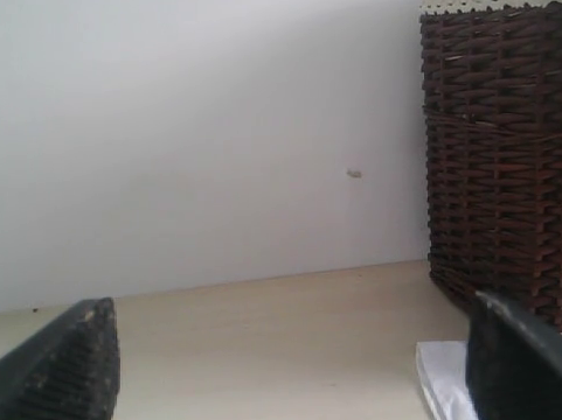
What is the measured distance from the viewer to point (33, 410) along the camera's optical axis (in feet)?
0.282

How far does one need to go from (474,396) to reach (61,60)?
1.986ft

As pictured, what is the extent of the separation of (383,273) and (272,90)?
26.1 cm

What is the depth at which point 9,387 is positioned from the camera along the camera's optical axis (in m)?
0.084

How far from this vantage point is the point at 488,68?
1.572 ft

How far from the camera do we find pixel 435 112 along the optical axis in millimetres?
582

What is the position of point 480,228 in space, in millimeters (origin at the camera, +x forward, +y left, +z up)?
(534, -185, -17)

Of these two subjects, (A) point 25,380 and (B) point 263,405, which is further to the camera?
(B) point 263,405

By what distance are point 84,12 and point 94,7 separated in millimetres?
11

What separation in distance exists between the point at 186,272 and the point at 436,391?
346mm

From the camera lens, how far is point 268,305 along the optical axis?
0.655 metres

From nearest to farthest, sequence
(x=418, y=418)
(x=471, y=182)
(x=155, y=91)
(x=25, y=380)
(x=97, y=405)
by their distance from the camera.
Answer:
1. (x=25, y=380)
2. (x=97, y=405)
3. (x=418, y=418)
4. (x=471, y=182)
5. (x=155, y=91)

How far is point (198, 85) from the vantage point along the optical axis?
0.642 metres

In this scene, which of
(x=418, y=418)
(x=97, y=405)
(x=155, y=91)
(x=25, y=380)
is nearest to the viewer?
(x=25, y=380)

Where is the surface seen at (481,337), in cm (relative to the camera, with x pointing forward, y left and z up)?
(11.2, -3.9, -2.4)

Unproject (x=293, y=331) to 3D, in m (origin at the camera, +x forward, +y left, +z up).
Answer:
(0.595, -0.013, -0.125)

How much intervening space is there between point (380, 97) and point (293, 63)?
0.110 m

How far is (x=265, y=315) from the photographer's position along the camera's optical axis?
632 millimetres

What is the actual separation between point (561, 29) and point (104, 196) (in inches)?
19.56

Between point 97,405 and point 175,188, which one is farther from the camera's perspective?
point 175,188

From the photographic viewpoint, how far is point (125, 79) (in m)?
0.632

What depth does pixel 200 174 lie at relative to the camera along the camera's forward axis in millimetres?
675

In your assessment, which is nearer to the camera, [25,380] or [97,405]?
[25,380]
